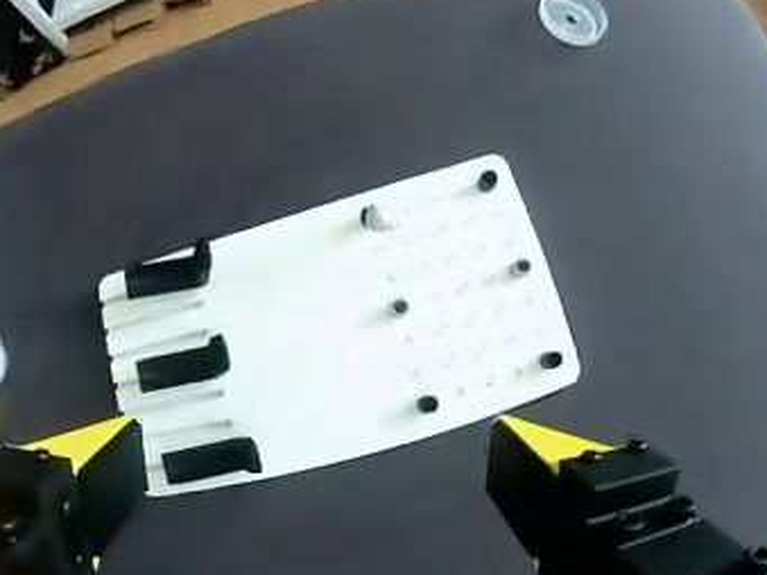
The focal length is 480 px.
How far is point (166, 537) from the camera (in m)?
0.28
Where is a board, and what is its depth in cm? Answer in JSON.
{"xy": [340, 322], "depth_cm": 29.4}
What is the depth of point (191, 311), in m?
0.31
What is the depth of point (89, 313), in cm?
32.6
